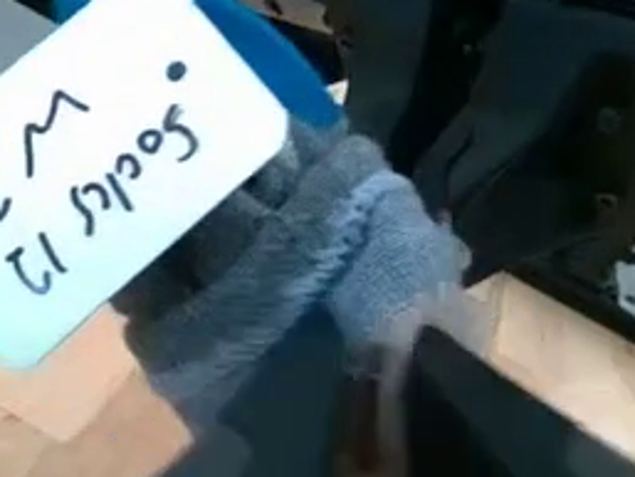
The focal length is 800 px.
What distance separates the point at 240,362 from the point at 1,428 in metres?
0.24

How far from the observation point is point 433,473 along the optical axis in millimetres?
90

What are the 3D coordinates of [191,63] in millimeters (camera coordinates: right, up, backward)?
(-15, 21, -96)

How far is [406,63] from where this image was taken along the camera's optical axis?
0.16 metres

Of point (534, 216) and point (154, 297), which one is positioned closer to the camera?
point (154, 297)

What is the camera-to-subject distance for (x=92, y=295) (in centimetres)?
9.6

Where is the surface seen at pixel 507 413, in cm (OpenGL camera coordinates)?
(1.8, -1.7, -7.8)

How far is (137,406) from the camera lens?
1.134 feet

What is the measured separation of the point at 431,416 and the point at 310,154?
0.118 feet

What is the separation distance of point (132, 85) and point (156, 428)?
26.8 centimetres

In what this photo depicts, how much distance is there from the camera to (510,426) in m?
0.07

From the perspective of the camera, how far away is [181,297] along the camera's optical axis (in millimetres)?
99

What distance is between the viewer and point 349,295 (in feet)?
0.32

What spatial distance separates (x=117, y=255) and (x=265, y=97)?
0.03 meters

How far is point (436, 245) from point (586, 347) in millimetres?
479

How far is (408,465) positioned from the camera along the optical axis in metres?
0.10

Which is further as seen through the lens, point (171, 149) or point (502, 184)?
point (502, 184)

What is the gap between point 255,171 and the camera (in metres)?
0.10

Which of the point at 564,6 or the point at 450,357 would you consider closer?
the point at 450,357

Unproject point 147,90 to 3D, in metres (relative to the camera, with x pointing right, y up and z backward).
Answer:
(-0.021, 0.018, -0.097)

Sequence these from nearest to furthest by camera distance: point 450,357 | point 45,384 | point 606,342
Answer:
point 450,357 < point 45,384 < point 606,342

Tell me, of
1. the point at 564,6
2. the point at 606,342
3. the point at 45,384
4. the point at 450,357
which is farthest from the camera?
the point at 606,342
